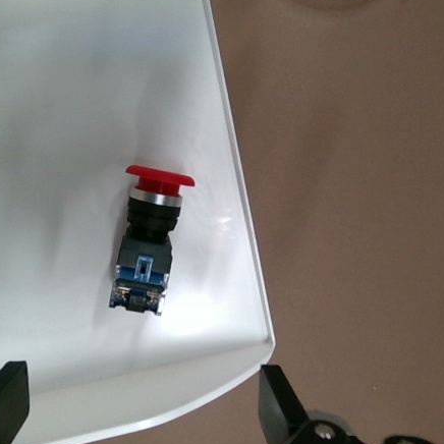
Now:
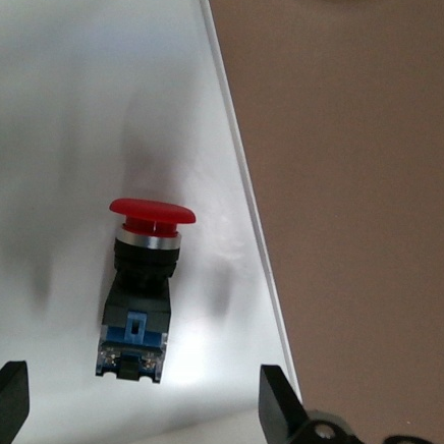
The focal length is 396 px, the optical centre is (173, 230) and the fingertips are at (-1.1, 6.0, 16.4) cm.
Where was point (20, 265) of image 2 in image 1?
[46, 221]
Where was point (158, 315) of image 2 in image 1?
[162, 258]
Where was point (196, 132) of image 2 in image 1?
[196, 114]
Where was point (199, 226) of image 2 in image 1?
[195, 193]
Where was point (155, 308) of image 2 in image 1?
[160, 252]
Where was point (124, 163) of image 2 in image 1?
[136, 138]
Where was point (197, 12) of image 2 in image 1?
[200, 13]
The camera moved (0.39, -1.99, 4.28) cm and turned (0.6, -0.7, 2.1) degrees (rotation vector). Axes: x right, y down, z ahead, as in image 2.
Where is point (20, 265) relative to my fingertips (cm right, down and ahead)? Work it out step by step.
Same point in image 1: (46, 221)
Lens distortion: small
Without the rotation = (46, 221) rotated by (-0.6, 0.7, -2.1) degrees = (51, 230)
Shift in y = 230 − 265 = -35 px
Pixels from centre = 230 − 230 = 0 px
Depth = (focal length × move down − pixels from centre × move ahead) / shift = (396 × (-1.99) − 0 × 4.28) / (-35) = (-788.04 − 0) / (-35) = -788.04 / (-35) = 22.5 cm
Right of the camera = (x − centre x) × depth / focal length = (20 − 173) × 22.5 / 396 = -8.7 cm
Down from the camera = (y − centre y) × depth / focal length = (265 − 230) × 22.5 / 396 = 2.0 cm
Offset = (right, down, depth) − fingertips = (-8.7, 2.0, 22.5) − (-1.1, 6.0, 16.4) = (-7.6, -4.0, 6.1) cm
Between the fingers? no
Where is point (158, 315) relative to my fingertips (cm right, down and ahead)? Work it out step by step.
Same point in image 1: (162, 258)
Lens distortion: small
Without the rotation = (162, 258) rotated by (-0.6, 0.7, -2.1) degrees = (168, 262)
Shift in y = 262 − 315 = -53 px
Pixels from centre = 262 − 230 = 32 px
Depth = (focal length × move down − pixels from centre × move ahead) / shift = (396 × (-1.99) − 32 × 4.28) / (-53) = (-788.04 − 136.96) / (-53) = -925 / (-53) = 17.5 cm
Right of the camera = (x − centre x) × depth / focal length = (158 − 173) × 17.5 / 396 = -0.7 cm
Down from the camera = (y − centre y) × depth / focal length = (315 − 230) × 17.5 / 396 = 3.8 cm
Offset = (right, down, depth) − fingertips = (-0.7, 3.8, 17.5) − (-1.1, 6.0, 16.4) = (0.4, -2.2, 1.1) cm
Between the fingers? no
